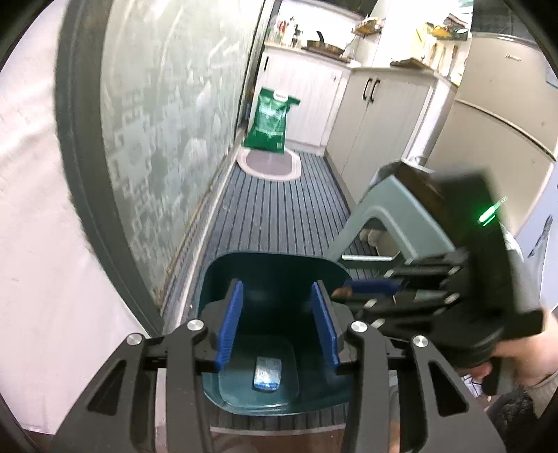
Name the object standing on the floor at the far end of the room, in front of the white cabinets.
A green bag

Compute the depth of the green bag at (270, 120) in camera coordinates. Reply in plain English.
In camera coordinates, the green bag at (270, 120) has a depth of 123.7 centimetres.

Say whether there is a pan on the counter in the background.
Yes, there is a pan.

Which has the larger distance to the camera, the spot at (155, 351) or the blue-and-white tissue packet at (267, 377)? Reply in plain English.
In terms of distance to the camera, between the spot at (155, 351) and the blue-and-white tissue packet at (267, 377) the larger belongs to the blue-and-white tissue packet at (267, 377).

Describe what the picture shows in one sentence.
A gripper with blue-tipped fingers is held over a dark teal bin on the floor of a narrow kitchen, with a small packet inside the bin and white cabinets and a green bag in the background.

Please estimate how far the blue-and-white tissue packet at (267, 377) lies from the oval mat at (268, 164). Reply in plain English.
The estimated distance from the oval mat at (268, 164) to the blue-and-white tissue packet at (267, 377) is 107.8 centimetres.

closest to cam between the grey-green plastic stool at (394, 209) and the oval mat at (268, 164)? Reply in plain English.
Looking at the grey-green plastic stool at (394, 209) and the oval mat at (268, 164), what sits nearer the lens is the grey-green plastic stool.

